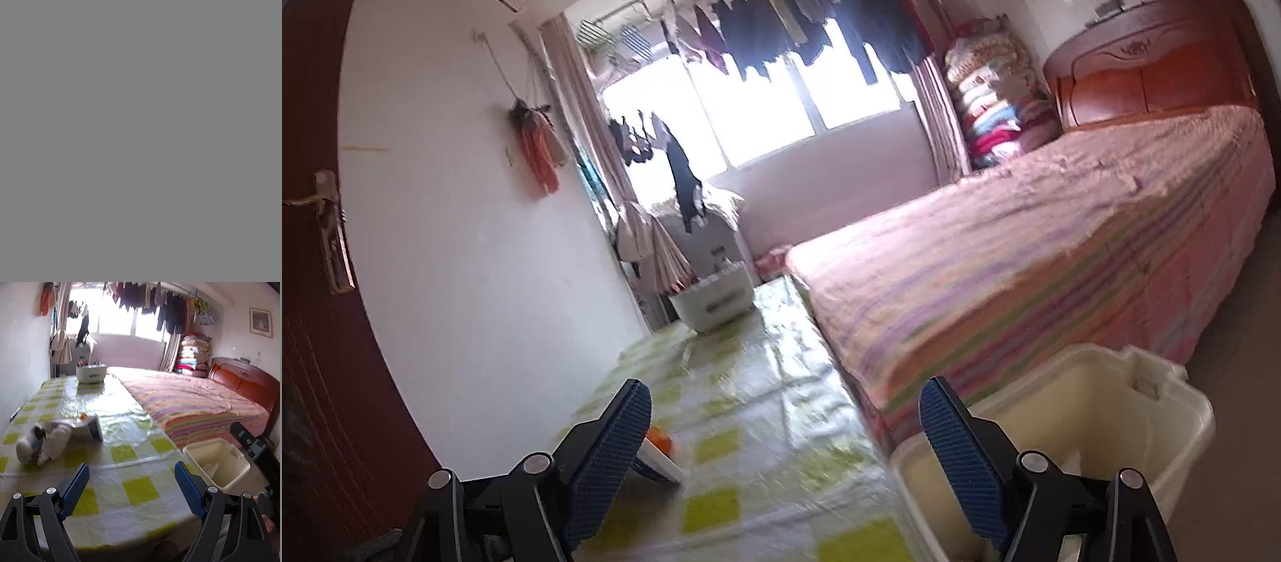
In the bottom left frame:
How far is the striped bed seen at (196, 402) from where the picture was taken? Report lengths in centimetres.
73.6 cm.
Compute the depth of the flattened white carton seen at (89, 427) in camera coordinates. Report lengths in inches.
11.1 in.
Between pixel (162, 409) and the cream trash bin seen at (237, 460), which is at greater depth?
Pixel (162, 409).
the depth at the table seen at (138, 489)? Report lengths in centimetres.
22.5 cm.
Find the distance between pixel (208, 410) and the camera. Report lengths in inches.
25.7 in.
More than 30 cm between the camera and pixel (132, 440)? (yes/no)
Yes.
